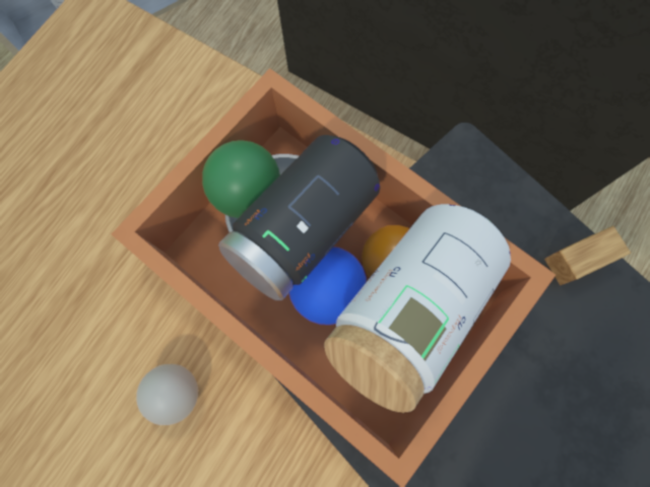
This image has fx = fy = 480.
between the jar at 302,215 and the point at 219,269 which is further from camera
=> The point at 219,269
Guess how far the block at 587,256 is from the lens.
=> 42.6 centimetres
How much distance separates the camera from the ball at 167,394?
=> 39.0 centimetres
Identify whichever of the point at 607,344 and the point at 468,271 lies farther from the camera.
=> The point at 607,344
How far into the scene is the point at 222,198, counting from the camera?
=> 39.2 centimetres
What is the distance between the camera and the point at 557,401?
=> 42.8 centimetres
